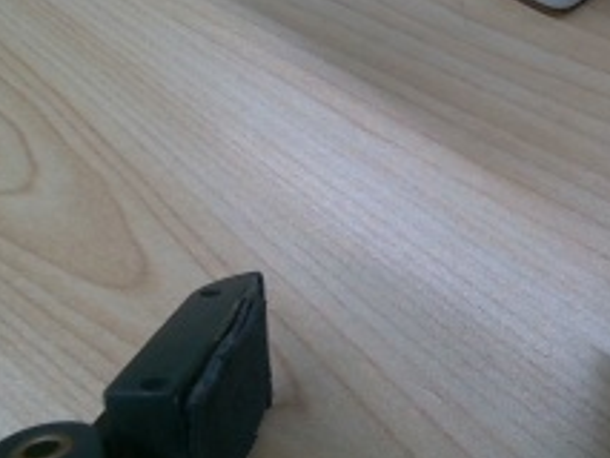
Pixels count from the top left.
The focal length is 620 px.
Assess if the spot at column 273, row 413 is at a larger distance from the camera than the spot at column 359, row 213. no
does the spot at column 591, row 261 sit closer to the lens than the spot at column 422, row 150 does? yes
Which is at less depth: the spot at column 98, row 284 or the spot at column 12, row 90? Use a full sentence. In this photo, of the spot at column 98, row 284 and the spot at column 12, row 90, the one closer to the camera is the spot at column 98, row 284.
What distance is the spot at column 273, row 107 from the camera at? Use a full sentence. The camera's distance to the spot at column 273, row 107 comes out to 14.5 centimeters.
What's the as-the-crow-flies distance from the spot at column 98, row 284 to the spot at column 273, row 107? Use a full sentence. The straight-line distance between the spot at column 98, row 284 and the spot at column 273, row 107 is 5.4 centimeters.
